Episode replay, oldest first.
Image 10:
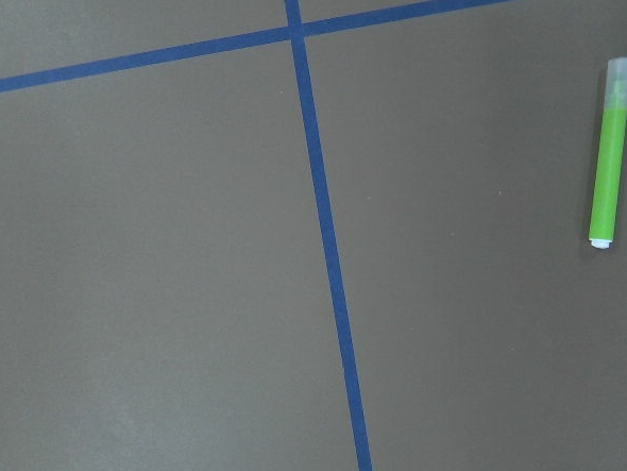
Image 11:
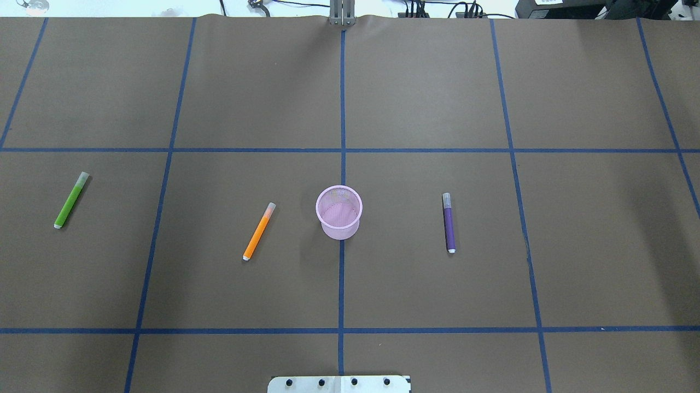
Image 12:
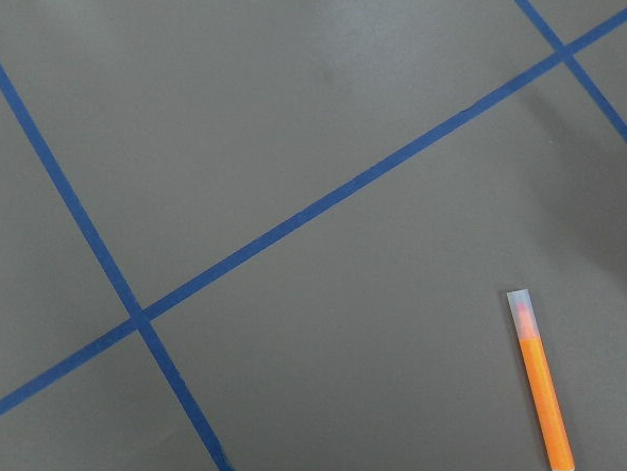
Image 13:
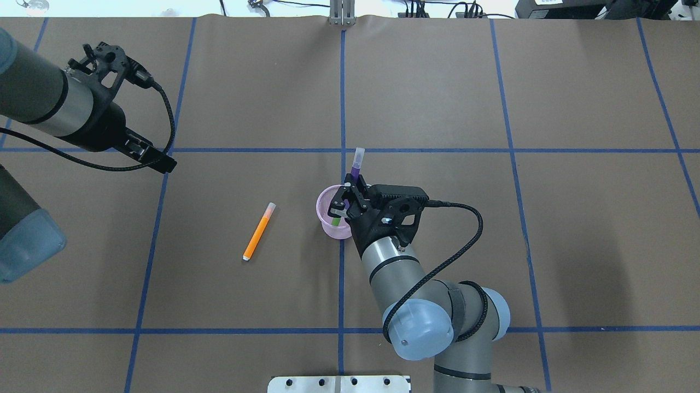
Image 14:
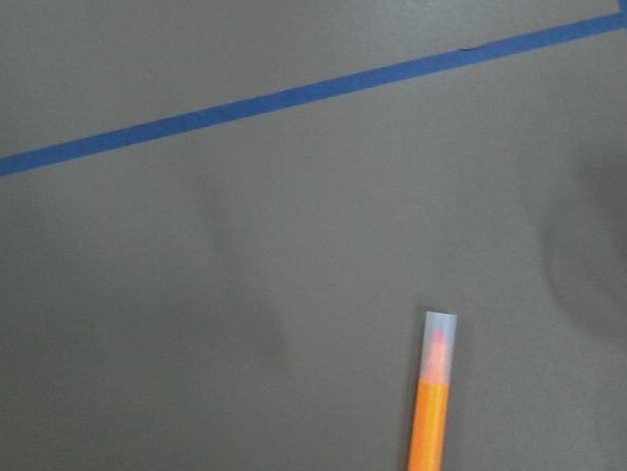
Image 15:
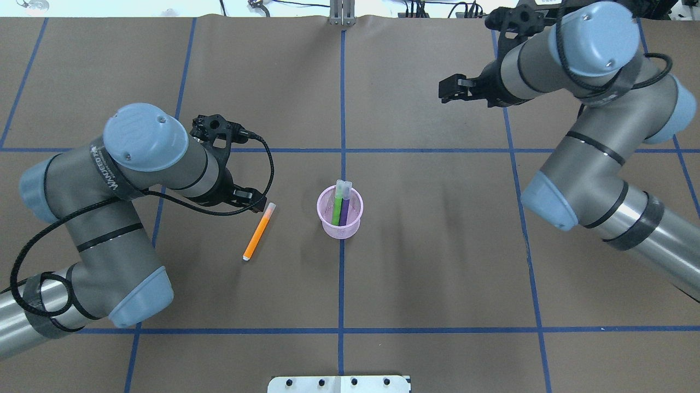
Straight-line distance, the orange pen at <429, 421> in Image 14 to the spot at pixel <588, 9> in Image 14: 25.1 cm.
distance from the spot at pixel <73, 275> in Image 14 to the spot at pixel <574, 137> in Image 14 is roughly 28.7 cm
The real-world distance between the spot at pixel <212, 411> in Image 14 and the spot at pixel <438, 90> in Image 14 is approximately 21.5 cm.
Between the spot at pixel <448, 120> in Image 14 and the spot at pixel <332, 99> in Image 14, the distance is 6.7 cm.
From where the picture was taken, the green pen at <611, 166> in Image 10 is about 34.6 cm away.
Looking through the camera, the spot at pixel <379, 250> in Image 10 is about 37.3 cm away.
